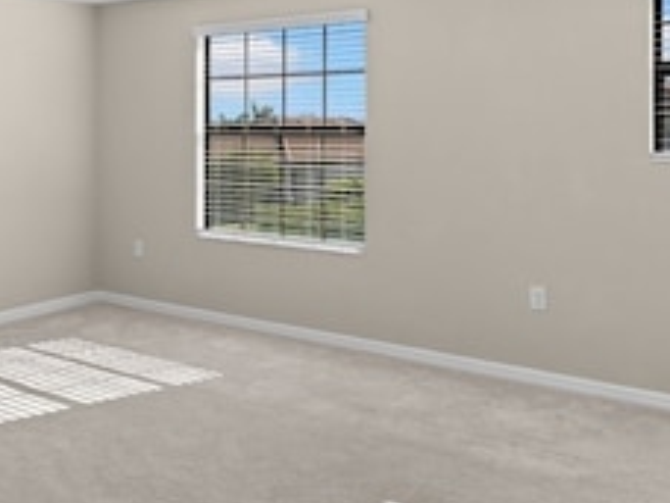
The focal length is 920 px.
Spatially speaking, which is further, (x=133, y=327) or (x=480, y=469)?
(x=133, y=327)

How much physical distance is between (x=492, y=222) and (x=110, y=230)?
9.63ft

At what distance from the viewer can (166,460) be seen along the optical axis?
3856 mm

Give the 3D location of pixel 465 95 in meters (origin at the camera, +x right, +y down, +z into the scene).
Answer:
(0.69, -0.89, 5.43)

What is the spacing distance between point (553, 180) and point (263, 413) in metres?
1.99

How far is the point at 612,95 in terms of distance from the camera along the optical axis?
5.03m

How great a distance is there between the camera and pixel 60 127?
6516 millimetres

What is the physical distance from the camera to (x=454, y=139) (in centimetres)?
549

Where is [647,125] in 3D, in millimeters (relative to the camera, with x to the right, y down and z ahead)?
(1482, -644, 4962)

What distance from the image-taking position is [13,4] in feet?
19.6

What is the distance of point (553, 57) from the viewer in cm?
515

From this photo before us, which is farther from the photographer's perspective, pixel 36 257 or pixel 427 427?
pixel 36 257

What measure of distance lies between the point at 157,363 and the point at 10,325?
1411mm

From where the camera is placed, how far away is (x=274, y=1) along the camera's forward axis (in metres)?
5.97

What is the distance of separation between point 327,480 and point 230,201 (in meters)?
3.05

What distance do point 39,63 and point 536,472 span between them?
167 inches

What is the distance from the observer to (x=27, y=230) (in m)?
6.30

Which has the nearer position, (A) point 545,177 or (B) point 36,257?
(A) point 545,177

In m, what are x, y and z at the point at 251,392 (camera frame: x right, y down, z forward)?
(-0.46, 0.72, 4.88)

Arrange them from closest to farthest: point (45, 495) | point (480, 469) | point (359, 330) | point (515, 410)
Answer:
1. point (45, 495)
2. point (480, 469)
3. point (515, 410)
4. point (359, 330)

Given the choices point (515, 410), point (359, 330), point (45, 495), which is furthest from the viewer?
point (359, 330)

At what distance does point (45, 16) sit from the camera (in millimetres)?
6262

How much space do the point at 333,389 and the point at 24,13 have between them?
11.0 feet
